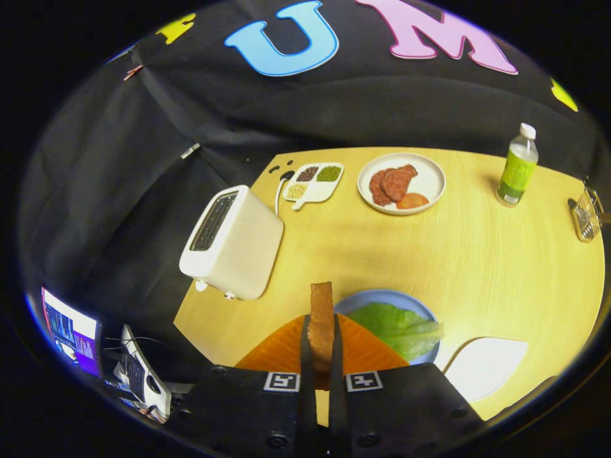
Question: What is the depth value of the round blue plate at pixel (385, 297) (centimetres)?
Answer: 28.3 cm

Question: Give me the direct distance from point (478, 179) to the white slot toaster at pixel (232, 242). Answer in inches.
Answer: 21.6 in

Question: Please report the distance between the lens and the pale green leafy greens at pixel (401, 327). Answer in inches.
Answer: 9.5 in

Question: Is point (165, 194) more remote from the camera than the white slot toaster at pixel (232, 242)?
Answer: yes

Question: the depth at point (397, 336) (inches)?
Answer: 9.2 in

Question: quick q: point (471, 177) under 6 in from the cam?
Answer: no

